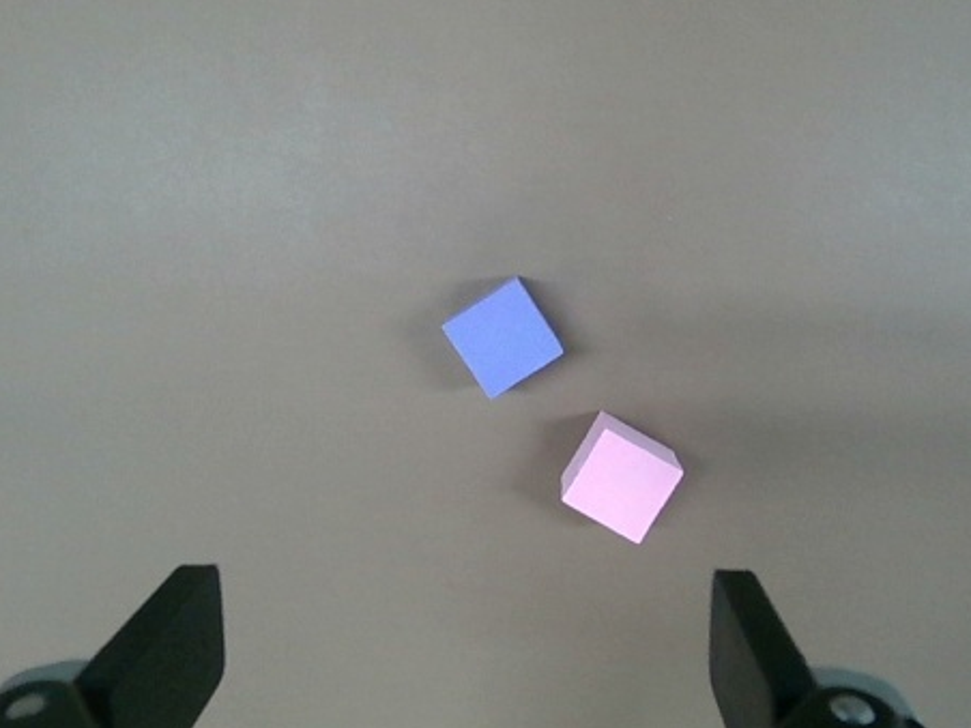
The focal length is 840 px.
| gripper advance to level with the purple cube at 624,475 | 401 millimetres |
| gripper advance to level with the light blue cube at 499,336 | 401 millimetres |
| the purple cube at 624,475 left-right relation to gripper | right |
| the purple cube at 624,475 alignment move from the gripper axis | 82 millimetres right, 92 millimetres down |
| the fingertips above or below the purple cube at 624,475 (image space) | below |
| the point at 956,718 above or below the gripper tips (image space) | below |
